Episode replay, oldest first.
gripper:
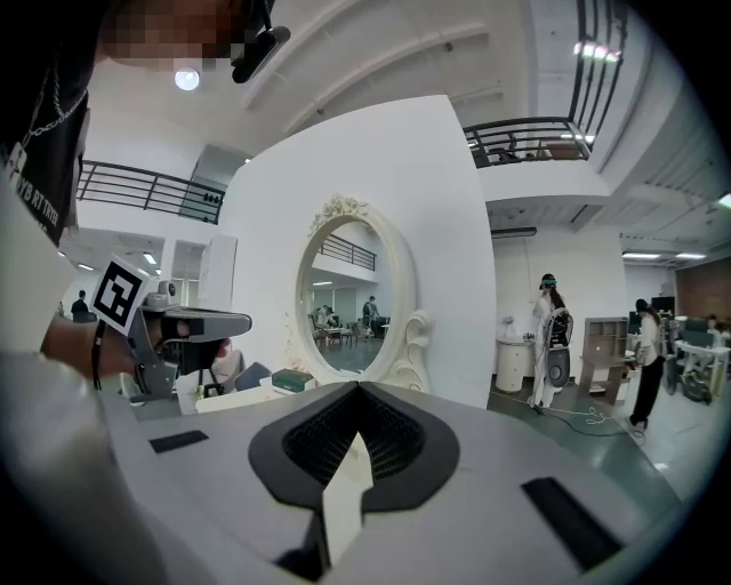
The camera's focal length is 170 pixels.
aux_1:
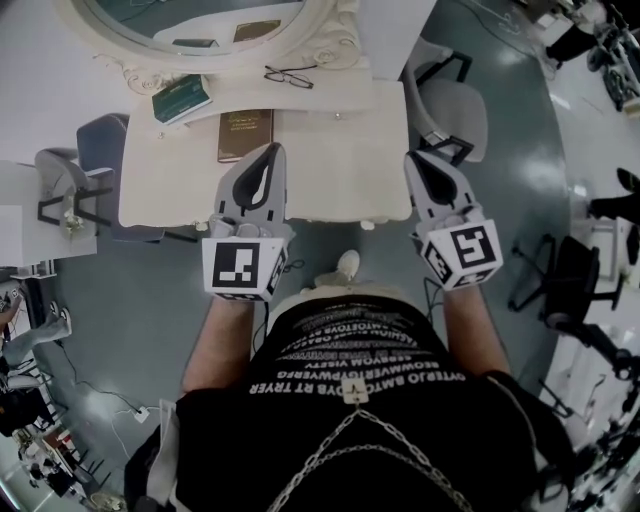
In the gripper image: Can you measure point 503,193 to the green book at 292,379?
2384 millimetres

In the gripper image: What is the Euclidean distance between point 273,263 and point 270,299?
218 millimetres

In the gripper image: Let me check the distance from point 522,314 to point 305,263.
3100 millimetres

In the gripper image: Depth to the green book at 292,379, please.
613 millimetres

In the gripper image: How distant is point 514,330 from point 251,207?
3792 millimetres

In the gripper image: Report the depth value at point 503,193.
1360 millimetres

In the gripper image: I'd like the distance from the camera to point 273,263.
948 millimetres

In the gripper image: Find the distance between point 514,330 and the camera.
2174 millimetres

